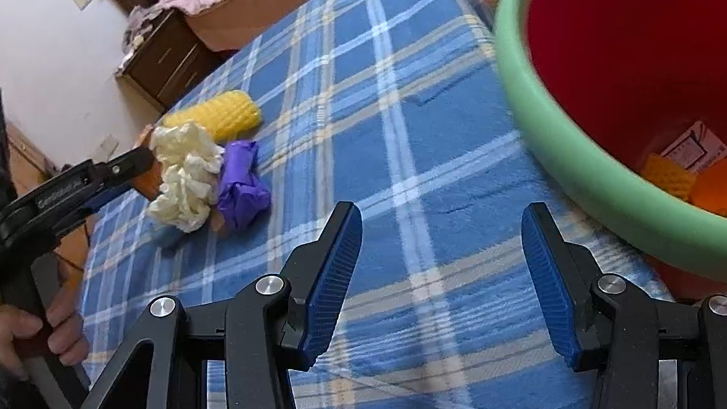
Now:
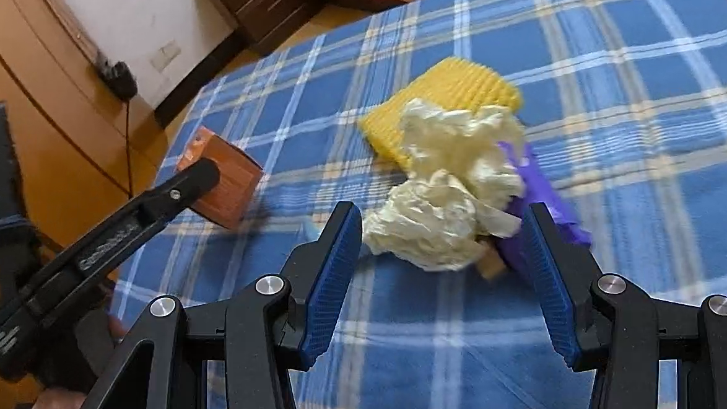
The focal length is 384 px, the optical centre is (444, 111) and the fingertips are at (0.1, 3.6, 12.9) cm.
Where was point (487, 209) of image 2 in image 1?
[189, 181]
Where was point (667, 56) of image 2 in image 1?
[361, 44]
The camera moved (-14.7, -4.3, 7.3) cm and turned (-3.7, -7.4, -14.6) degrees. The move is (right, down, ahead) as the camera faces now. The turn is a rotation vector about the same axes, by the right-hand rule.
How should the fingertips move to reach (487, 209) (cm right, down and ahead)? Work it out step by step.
In image 1: (189, 181)
Lens distortion: too large to triangulate
Depth by eye ~ 13.7 cm
Right of the camera = (x - centre x) * depth / focal length = (487 - 444) * 13.7 / 384 = 1.5 cm
Down from the camera = (y - centre y) * depth / focal length = (209 - 111) * 13.7 / 384 = 3.5 cm
Offset = (right, down, depth) - fingertips = (1.5, 3.5, 13.7) - (0.1, 3.6, 12.9) = (1.4, -0.1, 0.8) cm
Would the fingertips close on that exact spot? maybe
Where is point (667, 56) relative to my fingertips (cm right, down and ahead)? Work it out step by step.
In image 1: (361, 44)
Lens distortion: too large to triangulate
Depth by eye ~ 20.6 cm
Right of the camera ~ 13.7 cm
Down from the camera ~ -3.4 cm
Offset = (right, down, depth) - fingertips = (13.7, -3.4, 20.6) - (0.1, 3.6, 12.9) = (13.6, -7.0, 7.7) cm
Would the fingertips close on that exact spot? no
